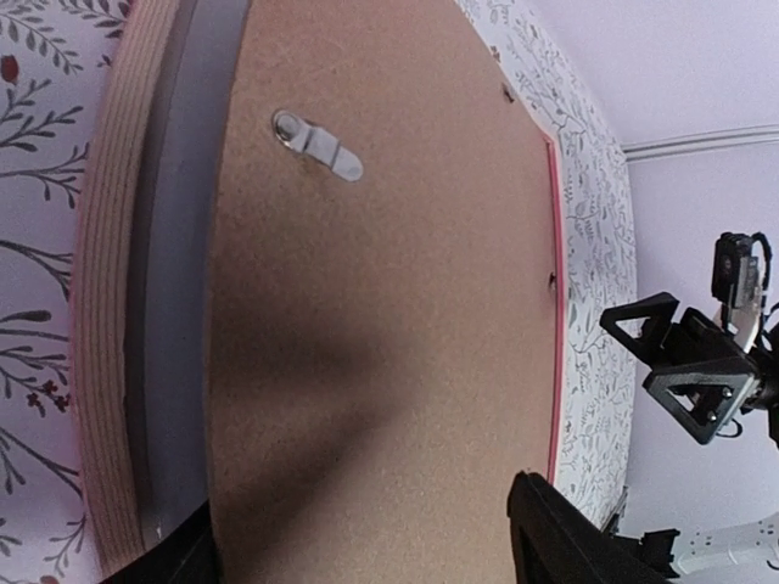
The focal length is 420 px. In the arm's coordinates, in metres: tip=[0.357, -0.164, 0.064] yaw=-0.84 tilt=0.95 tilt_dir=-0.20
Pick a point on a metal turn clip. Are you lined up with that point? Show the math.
Metal turn clip: at (304, 139)
Where the gripper would land if it went straight down: (325, 471)
Error right in the picture ~ -0.006 m
Error up in the picture ~ 0.095 m
Picture right, in the arm's axes = (cos(yaw), sin(yaw)) = (cos(-0.84), sin(-0.84)) = (0.667, -0.745)
Picture up, in the arm's axes = (-sin(yaw), cos(yaw)) = (0.745, 0.667)
Move = error right * picture right + error up * picture up = -0.006 * (0.667, -0.745) + 0.095 * (0.745, 0.667) = (0.067, 0.068) m
Goal = tip + move = (0.357, -0.164) + (0.067, 0.068) = (0.424, -0.096) m
Distance to move = sqrt(0.067**2 + 0.068**2) = 0.095 m
Lined up (within 0.02 m)? 0.095 >= 0.02, so no
